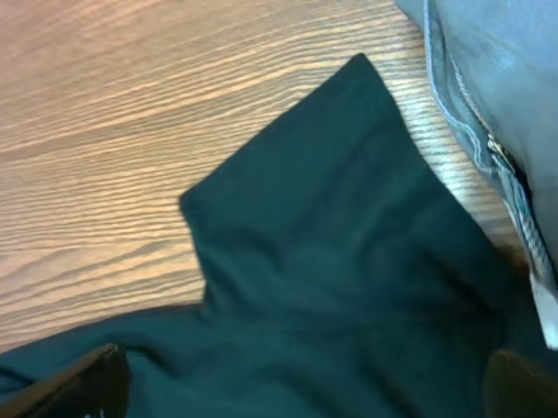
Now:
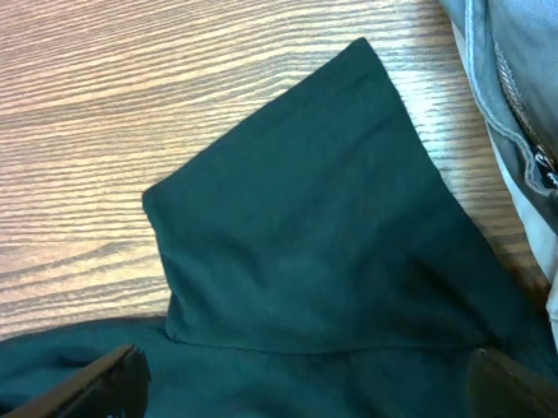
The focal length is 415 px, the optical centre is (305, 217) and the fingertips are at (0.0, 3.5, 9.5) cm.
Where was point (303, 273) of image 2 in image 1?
[317, 259]
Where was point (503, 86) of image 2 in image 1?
[460, 88]
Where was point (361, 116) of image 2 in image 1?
[362, 120]
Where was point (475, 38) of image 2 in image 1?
[434, 51]
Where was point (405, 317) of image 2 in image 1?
[408, 295]
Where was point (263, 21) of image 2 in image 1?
[275, 44]
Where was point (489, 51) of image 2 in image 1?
[447, 60]
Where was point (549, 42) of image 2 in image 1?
[482, 53]
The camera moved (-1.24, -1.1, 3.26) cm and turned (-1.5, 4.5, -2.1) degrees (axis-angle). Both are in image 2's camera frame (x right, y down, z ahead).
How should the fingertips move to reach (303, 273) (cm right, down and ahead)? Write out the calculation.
In image 1: (317, 259)
Lens distortion: small
Without the rotation = (317, 259) rotated by (1.5, -4.5, 2.1) degrees = (283, 248)
Shift in y = 248 - 273 = -25 px
Pixels from centre = 248 - 217 = 31 px
Depth = (focal length * move down - pixels from centre * move ahead) / shift = (415 * (-1.1) - 31 * 3.26) / (-25) = (-456.5 - 101.06) / (-25) = -557.56 / (-25) = 22.3 cm
Right of the camera = (x - centre x) * depth / focal length = (303 - 305) * 22.3 / 415 = -0.1 cm
Down from the camera = (y - centre y) * depth / focal length = (273 - 217) * 22.3 / 415 = 3.0 cm
Offset = (right, down, depth) - fingertips = (-0.1, 3.0, 22.3) - (0.0, 3.5, 9.5) = (-0.1, -0.5, 12.8) cm
Would closing now pinch that exact spot? no
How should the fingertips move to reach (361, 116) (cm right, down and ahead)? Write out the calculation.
In image 1: (362, 120)
Lens distortion: small
Without the rotation = (362, 120) rotated by (1.5, -4.5, 2.1) degrees = (333, 111)
Shift in x = 333 - 361 = -28 px
Pixels from centre = 333 - 305 = 28 px
Depth = (focal length * move right - pixels from centre * move ahead) / shift = (415 * (-1.24) - 28 * 3.26) / (-28) = (-514.6 - 91.28) / (-28) = -605.88 / (-28) = 21.6 cm
Right of the camera = (x - centre x) * depth / focal length = (361 - 305) * 21.6 / 415 = 2.9 cm
Down from the camera = (y - centre y) * depth / focal length = (116 - 217) * 21.6 / 415 = -5.3 cm
Offset = (right, down, depth) - fingertips = (2.9, -5.3, 21.6) - (0.0, 3.5, 9.5) = (2.9, -8.8, 12.1) cm
Would closing now pinch that exact spot? no
